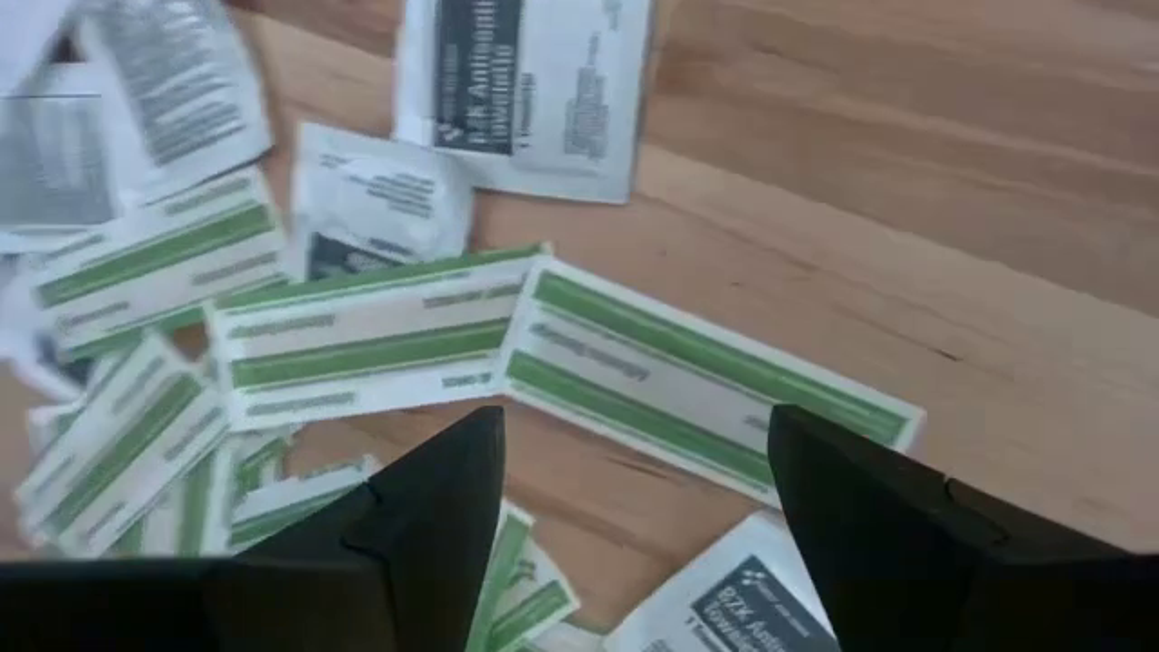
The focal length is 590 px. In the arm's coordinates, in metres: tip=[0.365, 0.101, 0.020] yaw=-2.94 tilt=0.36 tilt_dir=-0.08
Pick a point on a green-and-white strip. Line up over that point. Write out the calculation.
Green-and-white strip: pixel (703, 383)
Spot straight below the gripper: (676, 381)
Error right in the image ≈ 0.006 m
Error up in the image ≈ 0.000 m
Image right, in the arm's axes = (cos(yaw), sin(yaw)) = (cos(-2.94), sin(-2.94)) = (-0.980, -0.200)
Image up, in the arm's axes = (-sin(yaw), cos(yaw)) = (0.200, -0.980)
Move = error right × image right + error up × image up = 0.006 × (-0.980, -0.200) + 0.000 × (0.200, -0.980) = (-0.006, -0.001) m
New position = tip + move = (0.365, 0.101) + (-0.006, -0.001) = (0.359, 0.100) m
Length of the move = √((-0.006)² + (-0.001)²) = 0.006 m
Lined up before the move (within 0.02 m)? 0.006 < 0.02, so yes
